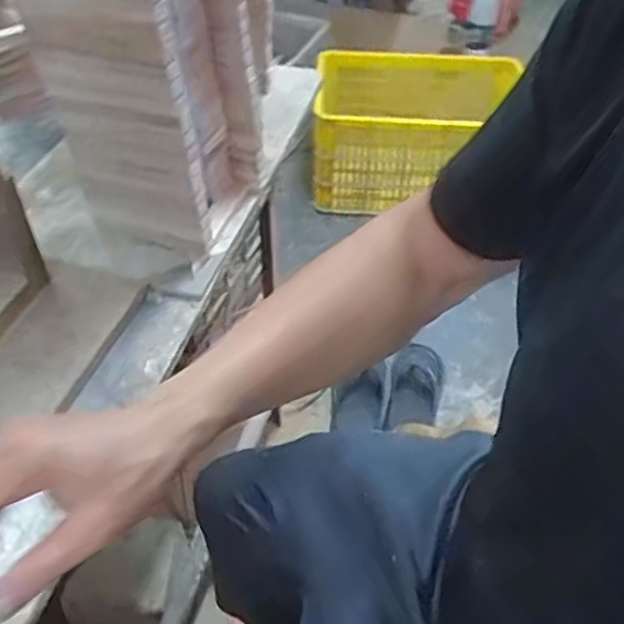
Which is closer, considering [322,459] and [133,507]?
[133,507]

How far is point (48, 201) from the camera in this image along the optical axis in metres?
0.796

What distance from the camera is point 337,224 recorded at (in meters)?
1.795

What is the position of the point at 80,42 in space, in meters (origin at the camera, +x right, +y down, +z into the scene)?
(-0.203, -0.237, 0.580)

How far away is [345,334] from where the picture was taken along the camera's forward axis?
46.6 centimetres

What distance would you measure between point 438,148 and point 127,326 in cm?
119.9

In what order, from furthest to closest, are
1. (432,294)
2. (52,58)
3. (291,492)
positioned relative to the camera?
(291,492) > (52,58) > (432,294)

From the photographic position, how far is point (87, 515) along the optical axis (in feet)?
1.173

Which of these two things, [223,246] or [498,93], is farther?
[498,93]

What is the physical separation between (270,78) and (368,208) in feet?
2.756

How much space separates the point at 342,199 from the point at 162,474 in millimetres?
1426

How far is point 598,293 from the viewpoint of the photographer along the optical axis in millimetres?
309

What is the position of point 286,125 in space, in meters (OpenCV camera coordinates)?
(-0.037, -0.267, 0.945)

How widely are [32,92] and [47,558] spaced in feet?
2.392

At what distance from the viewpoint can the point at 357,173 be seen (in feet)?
5.606

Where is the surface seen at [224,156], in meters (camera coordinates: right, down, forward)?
(-0.104, -0.185, 0.787)

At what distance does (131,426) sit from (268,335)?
10.8cm

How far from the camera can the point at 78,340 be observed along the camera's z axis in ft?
2.154

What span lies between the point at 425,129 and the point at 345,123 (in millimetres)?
199

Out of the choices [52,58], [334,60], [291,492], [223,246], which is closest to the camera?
[52,58]

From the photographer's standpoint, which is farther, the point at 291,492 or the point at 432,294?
the point at 291,492

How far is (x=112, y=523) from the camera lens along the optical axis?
365 mm

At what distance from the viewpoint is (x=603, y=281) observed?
0.306m
